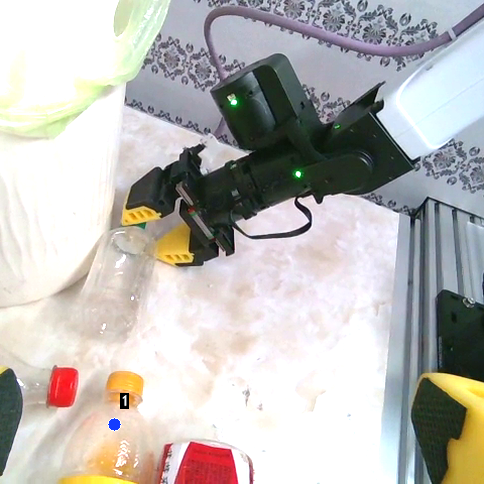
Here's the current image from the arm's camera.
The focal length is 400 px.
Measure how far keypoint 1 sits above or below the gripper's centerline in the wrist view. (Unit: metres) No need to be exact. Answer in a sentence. That's 0.18 metres down, gripper frame.
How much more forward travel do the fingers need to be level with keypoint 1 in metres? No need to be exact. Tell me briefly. 0.14 metres or so.
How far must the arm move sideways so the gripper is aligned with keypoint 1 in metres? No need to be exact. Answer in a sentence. That's 0.08 metres left.
